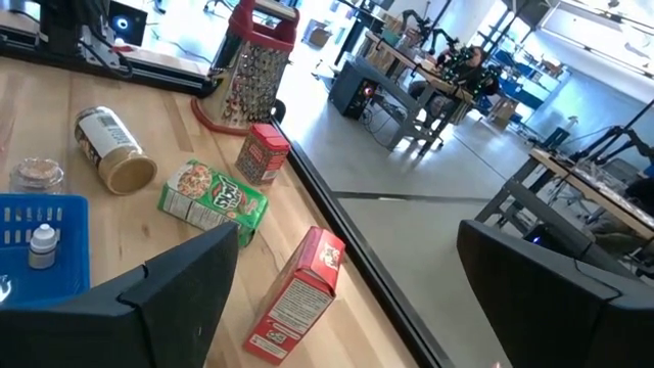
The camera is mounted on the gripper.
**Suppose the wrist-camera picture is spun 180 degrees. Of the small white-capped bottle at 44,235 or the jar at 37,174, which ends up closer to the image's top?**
the small white-capped bottle

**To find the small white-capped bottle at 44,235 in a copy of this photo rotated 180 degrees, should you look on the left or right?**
right

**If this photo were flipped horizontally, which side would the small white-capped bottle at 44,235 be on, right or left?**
right

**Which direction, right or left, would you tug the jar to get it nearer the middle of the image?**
right

